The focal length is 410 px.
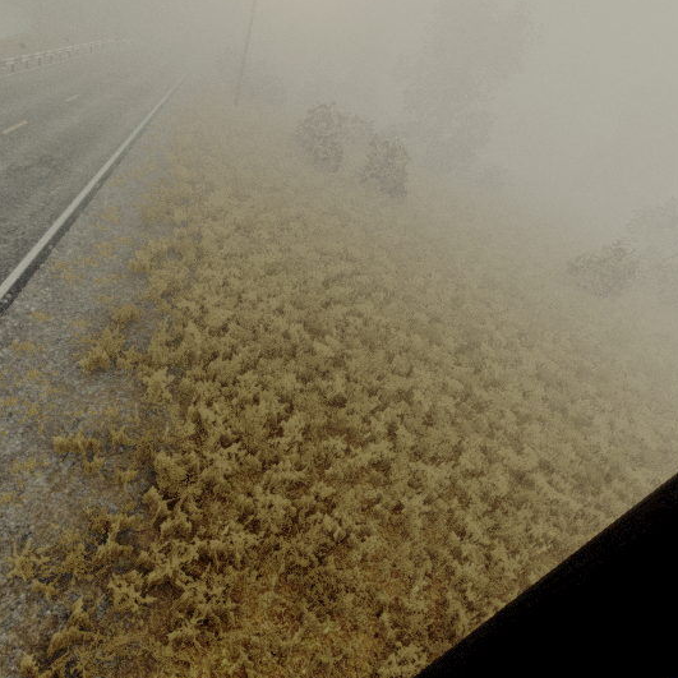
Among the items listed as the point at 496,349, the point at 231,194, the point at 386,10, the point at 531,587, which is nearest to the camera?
the point at 531,587

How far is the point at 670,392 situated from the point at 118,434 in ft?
56.3

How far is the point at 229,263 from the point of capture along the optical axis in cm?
1279

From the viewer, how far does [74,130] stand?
17.2m

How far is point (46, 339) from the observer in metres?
8.03

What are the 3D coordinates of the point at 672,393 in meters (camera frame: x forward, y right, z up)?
(14.96, 11.75, -1.92)

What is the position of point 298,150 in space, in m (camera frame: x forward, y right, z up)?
(27.51, -2.83, 12.93)

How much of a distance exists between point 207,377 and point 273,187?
13055 mm

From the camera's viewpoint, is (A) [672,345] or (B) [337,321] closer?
(B) [337,321]

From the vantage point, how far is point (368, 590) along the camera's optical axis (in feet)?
21.1

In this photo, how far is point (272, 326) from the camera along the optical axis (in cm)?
1042

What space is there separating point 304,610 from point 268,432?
3230mm

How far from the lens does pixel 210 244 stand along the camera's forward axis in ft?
41.0

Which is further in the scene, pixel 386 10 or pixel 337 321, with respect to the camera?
pixel 386 10

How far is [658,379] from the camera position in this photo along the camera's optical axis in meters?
15.5

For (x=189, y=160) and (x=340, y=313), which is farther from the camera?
(x=189, y=160)

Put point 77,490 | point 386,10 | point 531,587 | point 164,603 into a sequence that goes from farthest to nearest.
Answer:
point 386,10
point 77,490
point 164,603
point 531,587

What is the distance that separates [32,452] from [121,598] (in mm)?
2639

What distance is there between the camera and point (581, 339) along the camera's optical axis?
56.7 feet
